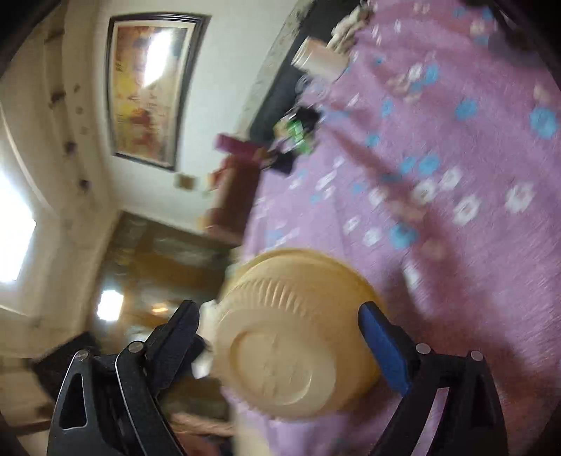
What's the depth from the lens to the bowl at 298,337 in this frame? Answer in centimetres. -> 12.0 cm.
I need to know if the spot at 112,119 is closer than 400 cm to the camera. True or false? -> True.
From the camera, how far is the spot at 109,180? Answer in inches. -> 99.1 in.
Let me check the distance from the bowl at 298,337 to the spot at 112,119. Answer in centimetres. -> 281.5 cm.
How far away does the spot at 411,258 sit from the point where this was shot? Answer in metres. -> 0.112 m.
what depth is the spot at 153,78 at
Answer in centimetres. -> 129.7 cm.
